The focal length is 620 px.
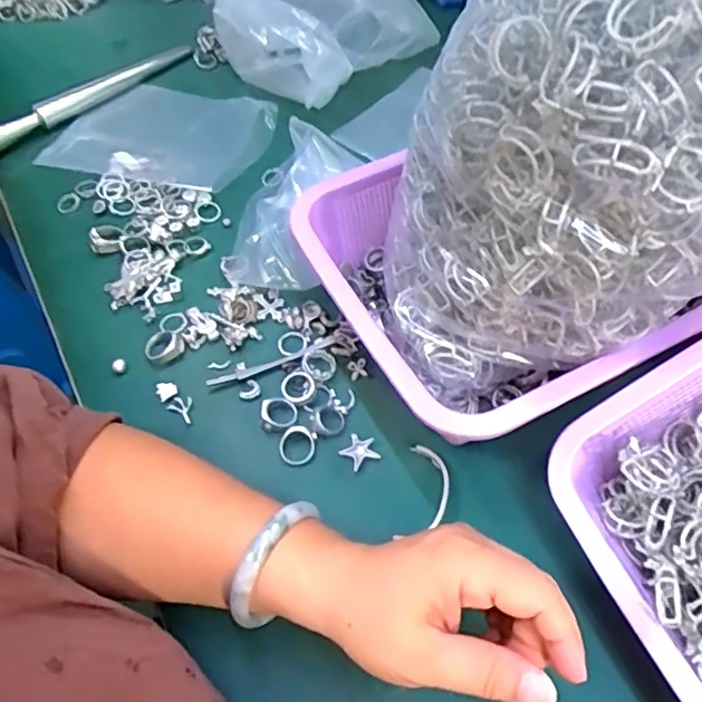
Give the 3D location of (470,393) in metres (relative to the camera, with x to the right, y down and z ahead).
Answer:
(0.074, 0.026, 0.382)

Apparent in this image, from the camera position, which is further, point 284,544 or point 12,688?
point 284,544

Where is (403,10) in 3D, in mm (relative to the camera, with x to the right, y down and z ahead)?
(51, -328, 606)

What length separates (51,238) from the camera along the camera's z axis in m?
0.518

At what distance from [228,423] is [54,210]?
0.879 feet

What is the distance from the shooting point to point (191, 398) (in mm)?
424

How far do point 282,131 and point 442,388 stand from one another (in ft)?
1.086

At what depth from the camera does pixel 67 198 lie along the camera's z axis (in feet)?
1.741

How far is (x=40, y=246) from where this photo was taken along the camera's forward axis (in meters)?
0.512

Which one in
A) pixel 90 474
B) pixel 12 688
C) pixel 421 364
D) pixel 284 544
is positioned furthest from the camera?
pixel 421 364

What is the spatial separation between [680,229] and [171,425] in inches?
12.55

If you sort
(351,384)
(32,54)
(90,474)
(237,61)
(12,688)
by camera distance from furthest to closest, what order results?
(32,54) → (237,61) → (351,384) → (90,474) → (12,688)

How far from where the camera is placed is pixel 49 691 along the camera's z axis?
214 mm

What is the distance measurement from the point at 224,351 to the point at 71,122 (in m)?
0.316

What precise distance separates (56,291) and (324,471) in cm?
26.0

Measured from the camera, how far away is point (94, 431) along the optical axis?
0.340 m

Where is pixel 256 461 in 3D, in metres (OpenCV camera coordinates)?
(-0.061, 0.071, 0.396)

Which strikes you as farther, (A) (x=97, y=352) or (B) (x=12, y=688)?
(A) (x=97, y=352)

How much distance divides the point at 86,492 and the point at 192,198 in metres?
0.291

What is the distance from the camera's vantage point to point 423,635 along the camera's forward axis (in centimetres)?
25.1

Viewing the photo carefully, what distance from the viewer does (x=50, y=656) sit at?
0.224 metres

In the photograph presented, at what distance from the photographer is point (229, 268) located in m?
0.492

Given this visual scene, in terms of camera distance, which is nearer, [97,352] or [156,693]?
[156,693]
